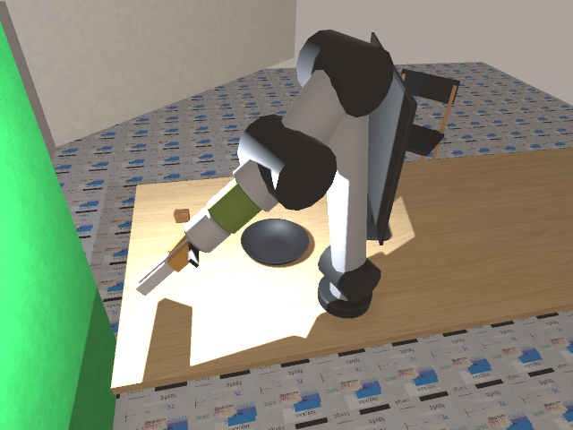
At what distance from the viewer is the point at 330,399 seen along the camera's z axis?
1.768m

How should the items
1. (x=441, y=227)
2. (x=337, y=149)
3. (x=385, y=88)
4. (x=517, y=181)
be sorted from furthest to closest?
(x=517, y=181)
(x=441, y=227)
(x=337, y=149)
(x=385, y=88)

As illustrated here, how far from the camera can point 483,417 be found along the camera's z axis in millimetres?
1727

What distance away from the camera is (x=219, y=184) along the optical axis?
55.13 inches

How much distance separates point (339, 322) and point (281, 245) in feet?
0.980

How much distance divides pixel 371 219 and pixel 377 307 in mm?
353

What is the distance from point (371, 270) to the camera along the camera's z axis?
889 millimetres

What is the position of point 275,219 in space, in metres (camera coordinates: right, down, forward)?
(-0.034, 0.015, 1.186)

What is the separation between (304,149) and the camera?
513 millimetres

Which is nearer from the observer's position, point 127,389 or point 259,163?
point 259,163

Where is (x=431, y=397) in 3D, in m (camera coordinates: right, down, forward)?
(0.657, 0.828, 1.793)

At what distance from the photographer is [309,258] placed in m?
1.116

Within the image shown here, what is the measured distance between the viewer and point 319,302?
3.229ft

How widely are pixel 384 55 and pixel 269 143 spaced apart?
0.695 feet

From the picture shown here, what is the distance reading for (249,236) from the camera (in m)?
1.147

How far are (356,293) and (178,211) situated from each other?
60.5 cm

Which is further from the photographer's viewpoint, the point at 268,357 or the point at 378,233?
the point at 378,233

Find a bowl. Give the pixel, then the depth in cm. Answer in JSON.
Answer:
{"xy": [275, 241], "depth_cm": 116.3}
